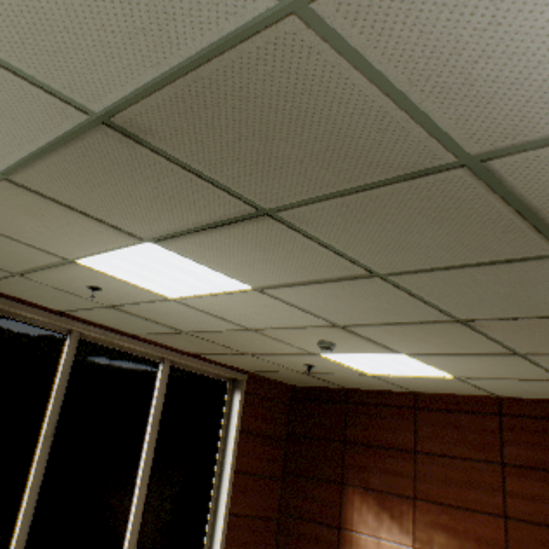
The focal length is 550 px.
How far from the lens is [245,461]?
314 inches

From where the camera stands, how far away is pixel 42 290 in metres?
5.17

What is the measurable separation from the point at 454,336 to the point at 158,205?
2.76 meters

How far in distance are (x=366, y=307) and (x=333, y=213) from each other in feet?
5.26

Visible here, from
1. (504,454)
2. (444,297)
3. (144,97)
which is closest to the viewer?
(144,97)

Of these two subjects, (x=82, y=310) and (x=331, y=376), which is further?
(x=331, y=376)

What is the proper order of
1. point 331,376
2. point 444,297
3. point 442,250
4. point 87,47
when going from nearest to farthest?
point 87,47, point 442,250, point 444,297, point 331,376

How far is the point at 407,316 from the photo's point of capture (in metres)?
4.24

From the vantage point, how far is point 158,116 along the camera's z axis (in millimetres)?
2019

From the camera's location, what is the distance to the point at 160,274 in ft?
13.4

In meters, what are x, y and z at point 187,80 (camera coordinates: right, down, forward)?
(-0.29, -0.66, 1.78)

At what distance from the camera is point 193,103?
1.91 m

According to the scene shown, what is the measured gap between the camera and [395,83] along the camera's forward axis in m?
1.71

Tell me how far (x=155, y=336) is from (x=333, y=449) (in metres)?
3.04

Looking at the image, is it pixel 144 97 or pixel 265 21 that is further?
pixel 144 97

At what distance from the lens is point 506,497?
6.61 m

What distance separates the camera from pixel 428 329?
14.9 feet

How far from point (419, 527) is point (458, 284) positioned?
460 centimetres

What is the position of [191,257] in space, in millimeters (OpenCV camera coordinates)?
(-556, -131, 3603)

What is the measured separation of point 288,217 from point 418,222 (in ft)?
1.98

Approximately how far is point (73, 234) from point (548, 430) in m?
5.40

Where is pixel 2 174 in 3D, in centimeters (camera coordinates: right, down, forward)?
(-144, -53, 272)

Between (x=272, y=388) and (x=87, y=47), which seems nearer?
(x=87, y=47)
